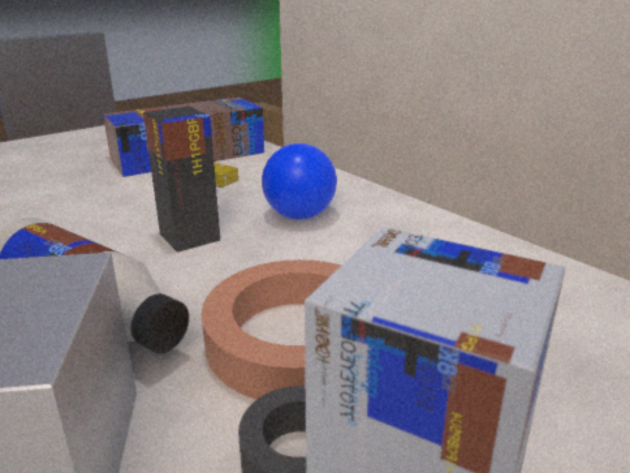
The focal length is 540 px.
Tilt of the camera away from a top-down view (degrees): 64
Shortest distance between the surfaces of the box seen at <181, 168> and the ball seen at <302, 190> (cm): 4.8
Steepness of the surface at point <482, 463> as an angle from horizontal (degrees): 90
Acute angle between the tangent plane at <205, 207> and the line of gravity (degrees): 0
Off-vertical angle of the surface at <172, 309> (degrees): 1
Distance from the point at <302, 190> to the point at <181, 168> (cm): 10.0
